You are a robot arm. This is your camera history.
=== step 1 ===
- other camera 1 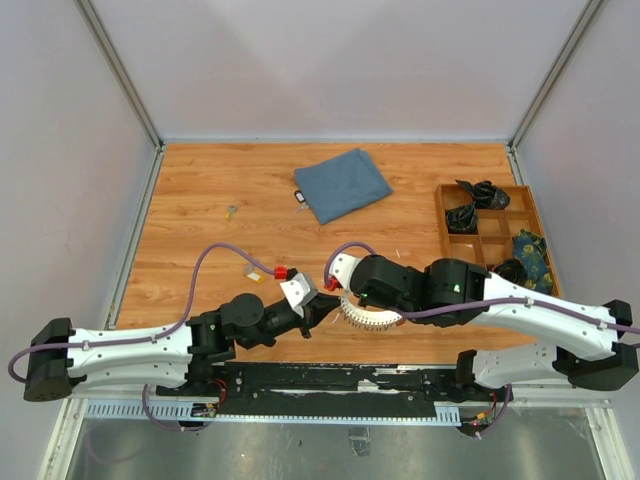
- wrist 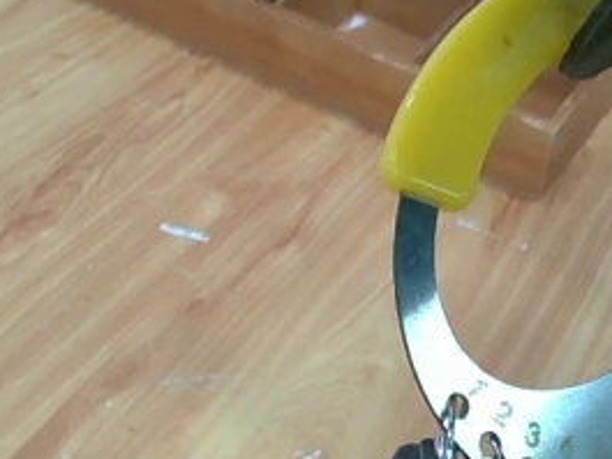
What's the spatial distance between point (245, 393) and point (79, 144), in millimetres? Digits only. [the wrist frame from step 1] 190
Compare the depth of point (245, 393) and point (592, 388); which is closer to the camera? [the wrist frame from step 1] point (592, 388)
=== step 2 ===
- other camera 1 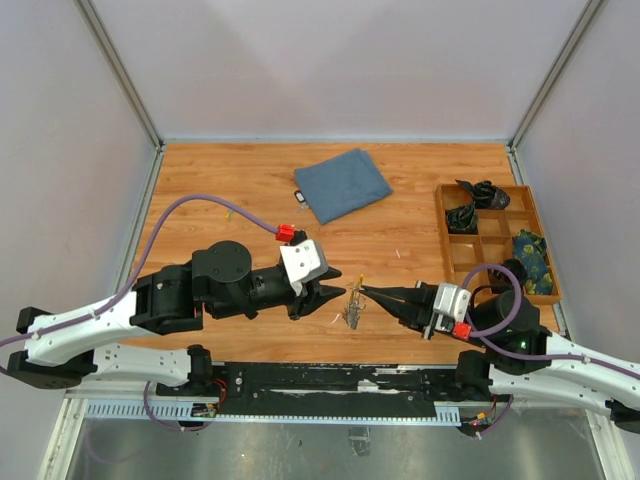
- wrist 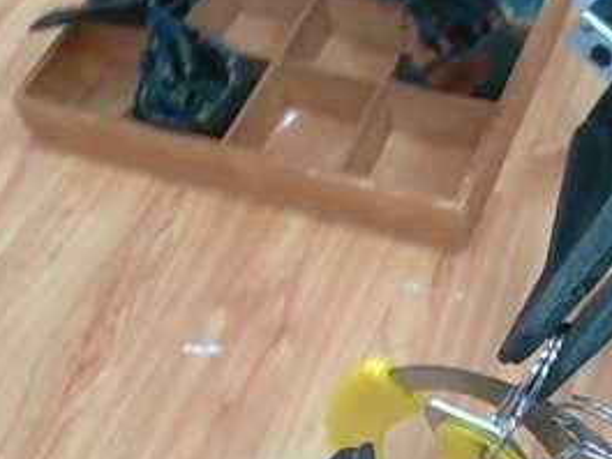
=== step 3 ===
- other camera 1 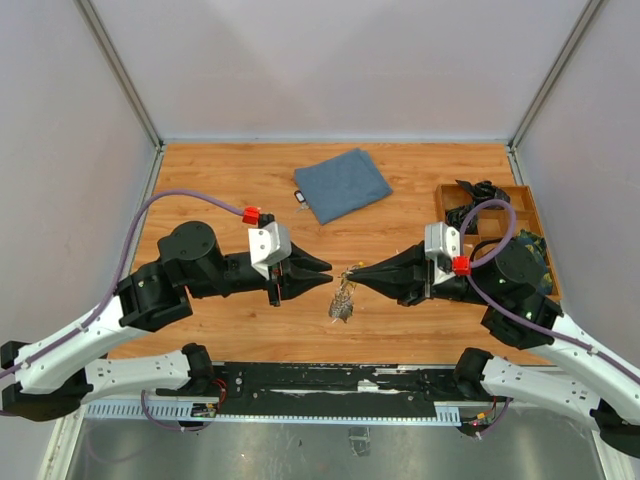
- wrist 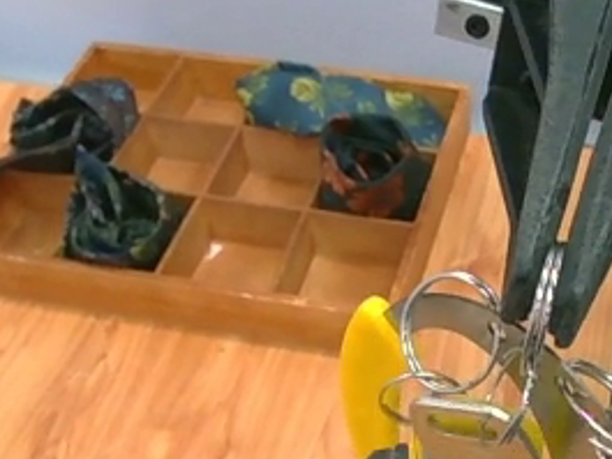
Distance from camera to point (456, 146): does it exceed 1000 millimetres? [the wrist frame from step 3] No.
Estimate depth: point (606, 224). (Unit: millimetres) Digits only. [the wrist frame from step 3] 145
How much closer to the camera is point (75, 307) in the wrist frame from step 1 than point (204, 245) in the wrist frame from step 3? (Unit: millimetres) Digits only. 289
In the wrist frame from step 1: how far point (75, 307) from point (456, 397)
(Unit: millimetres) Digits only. 324
